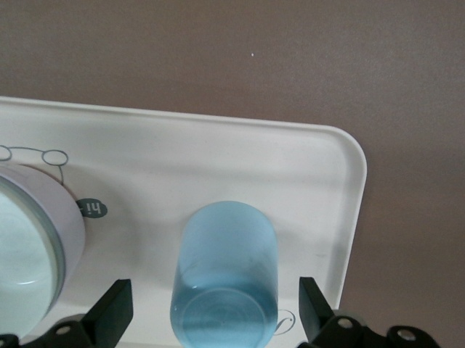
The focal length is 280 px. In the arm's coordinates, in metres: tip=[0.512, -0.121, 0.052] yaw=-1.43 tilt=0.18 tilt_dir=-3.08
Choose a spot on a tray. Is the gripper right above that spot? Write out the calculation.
Tray: at (139, 170)
Going straight down, the gripper lands at: (217, 283)
Gap right in the picture ≈ -0.058 m
Gap up in the picture ≈ 0.055 m
Picture right, in the arm's axes = (cos(yaw), sin(yaw)) = (cos(-1.43), sin(-1.43)) = (0.140, -0.990)
Picture up, in the arm's axes = (-sin(yaw), cos(yaw)) = (0.990, 0.140)
Move = gap right × picture right + gap up × picture up = -0.058 × (0.140, -0.990) + 0.055 × (0.990, 0.140) = (0.046, 0.065) m
Target = tip + move = (0.512, -0.121) + (0.046, 0.065) = (0.558, -0.056) m
Length of the move = √(0.046² + 0.065²) = 0.080 m
Lined up (within 0.02 m)? 0.080 ≥ 0.02, so no
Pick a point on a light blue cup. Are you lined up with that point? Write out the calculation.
Light blue cup: at (225, 291)
Going straight down, the gripper lands at: (217, 283)
Gap right in the picture ≈ 0.007 m
Gap up in the picture ≈ 0.017 m, after correcting for the viewing angle (in raw pixels, the point is below the landing spot)
Picture right, in the arm's axes = (cos(yaw), sin(yaw)) = (cos(-1.43), sin(-1.43)) = (0.140, -0.990)
Picture up, in the arm's axes = (-sin(yaw), cos(yaw)) = (0.990, 0.140)
Move = gap right × picture right + gap up × picture up = 0.007 × (0.140, -0.990) + 0.017 × (0.990, 0.140) = (0.018, -0.005) m
Target = tip + move = (0.512, -0.121) + (0.018, -0.005) = (0.530, -0.126) m
Length of the move = √(0.018² + (-0.005)²) = 0.019 m
Lined up (within 0.02 m)? 0.019 < 0.02, so yes
